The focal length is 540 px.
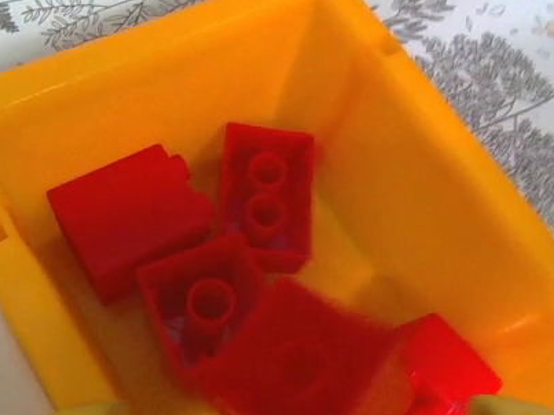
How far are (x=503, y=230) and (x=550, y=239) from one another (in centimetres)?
1.2

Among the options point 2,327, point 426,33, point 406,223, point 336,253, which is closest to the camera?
point 2,327

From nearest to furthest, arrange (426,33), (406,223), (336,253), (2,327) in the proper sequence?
(2,327) → (406,223) → (336,253) → (426,33)

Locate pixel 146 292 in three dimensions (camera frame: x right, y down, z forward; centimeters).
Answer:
(-3.5, 2.3, 14.5)

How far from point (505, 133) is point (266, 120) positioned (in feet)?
0.393

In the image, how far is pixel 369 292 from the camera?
201 millimetres

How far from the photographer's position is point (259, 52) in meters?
0.162

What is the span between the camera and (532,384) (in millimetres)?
157

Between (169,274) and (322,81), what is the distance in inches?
3.03

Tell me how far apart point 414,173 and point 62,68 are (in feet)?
0.324

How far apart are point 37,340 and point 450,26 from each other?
23.9 centimetres

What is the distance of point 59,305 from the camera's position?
0.107 metres

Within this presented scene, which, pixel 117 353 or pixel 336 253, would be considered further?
pixel 336 253

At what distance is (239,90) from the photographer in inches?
6.84

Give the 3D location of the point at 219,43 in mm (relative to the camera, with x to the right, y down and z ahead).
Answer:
(-16, -44, 147)

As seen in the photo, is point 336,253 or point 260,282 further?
point 336,253

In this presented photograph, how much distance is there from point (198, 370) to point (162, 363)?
0.037 m

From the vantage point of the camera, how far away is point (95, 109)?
0.138 m

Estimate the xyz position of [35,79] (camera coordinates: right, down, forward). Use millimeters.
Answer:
(-56, -29, 124)

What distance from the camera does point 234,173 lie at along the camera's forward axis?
0.186 meters

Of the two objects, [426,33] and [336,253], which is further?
[426,33]

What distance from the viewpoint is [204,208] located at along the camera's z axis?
16.7 cm

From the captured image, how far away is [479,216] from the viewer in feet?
0.471
